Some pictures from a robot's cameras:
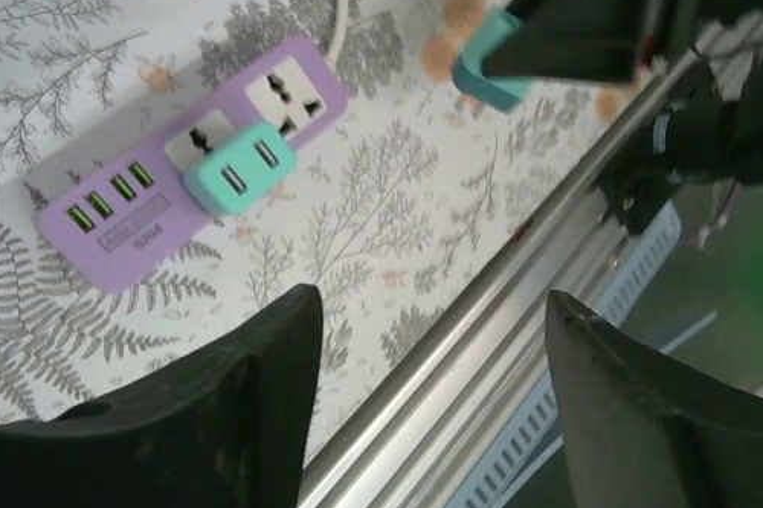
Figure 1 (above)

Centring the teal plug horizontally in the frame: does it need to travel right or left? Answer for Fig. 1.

right

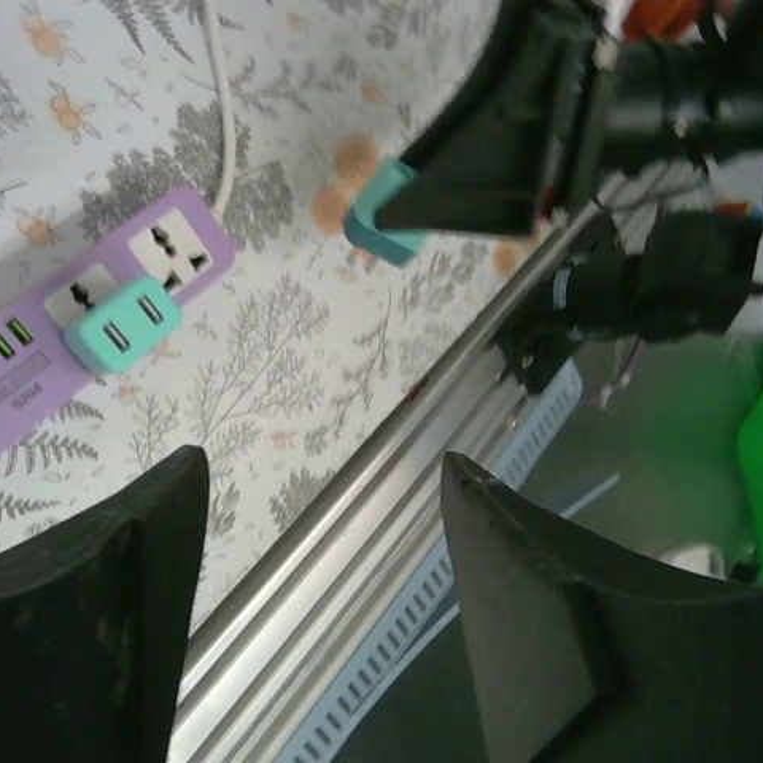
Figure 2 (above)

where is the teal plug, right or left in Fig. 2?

left

